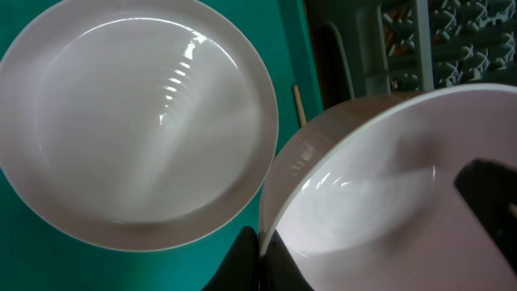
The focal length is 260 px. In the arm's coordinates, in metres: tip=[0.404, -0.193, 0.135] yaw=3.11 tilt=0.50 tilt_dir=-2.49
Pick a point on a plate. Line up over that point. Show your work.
Plate: at (138, 121)
Going straight down, the gripper lands at: (194, 163)
Error right in the image: about -0.042 m
Error up in the image: about 0.035 m
Image right, in the arm's axes = (cos(yaw), sin(yaw)) = (cos(3.11), sin(3.11)) = (-1.000, 0.032)
Image up, in the arm's axes = (-sin(yaw), cos(yaw)) = (-0.032, -1.000)
Move = error right * image right + error up * image up = -0.042 * (-1.000, 0.032) + 0.035 * (-0.032, -1.000) = (0.041, -0.036) m
Target = tip + move = (0.404, -0.193) + (0.041, -0.036) = (0.445, -0.229) m
Length of the move = sqrt(0.041^2 + (-0.036)^2) = 0.055 m
Lined up to begin with (within 0.02 m)? 0.055 >= 0.02, so no
